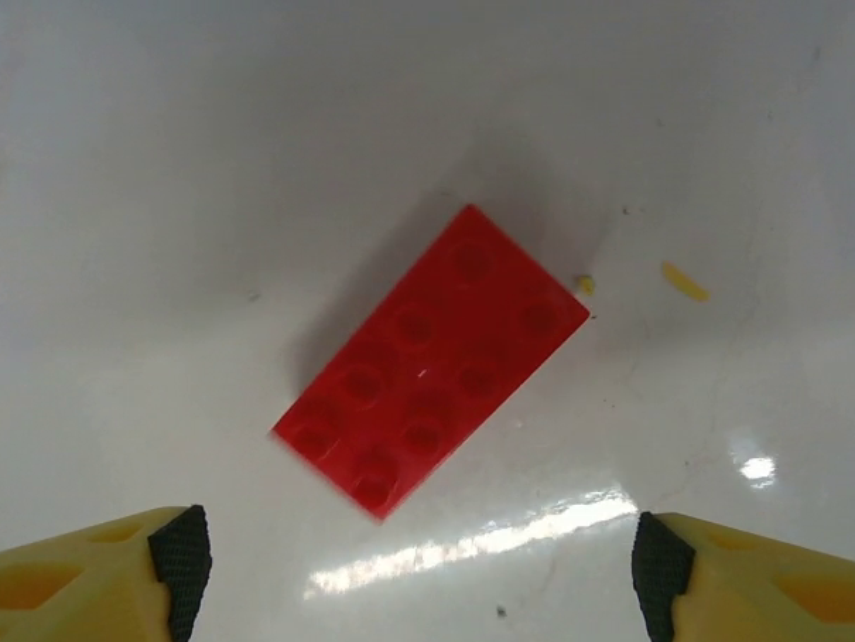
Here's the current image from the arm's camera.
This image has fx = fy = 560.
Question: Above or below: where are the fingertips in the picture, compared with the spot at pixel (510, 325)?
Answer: The fingertips appear below the spot at pixel (510, 325) in the picture.

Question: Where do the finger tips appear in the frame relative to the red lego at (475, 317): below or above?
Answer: The finger tips appear below the red lego at (475, 317) in the frame.

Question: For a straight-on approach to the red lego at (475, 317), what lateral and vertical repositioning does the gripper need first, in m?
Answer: 0.010 meters right and 0.028 meters up to line up with the red lego at (475, 317).

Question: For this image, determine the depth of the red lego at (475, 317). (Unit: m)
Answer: The red lego at (475, 317) sits about 0.107 meters away.

